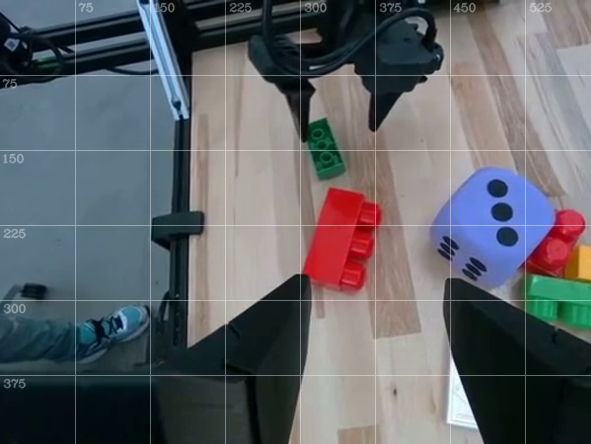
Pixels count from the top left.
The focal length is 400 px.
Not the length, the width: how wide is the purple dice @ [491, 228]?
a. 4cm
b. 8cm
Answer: b
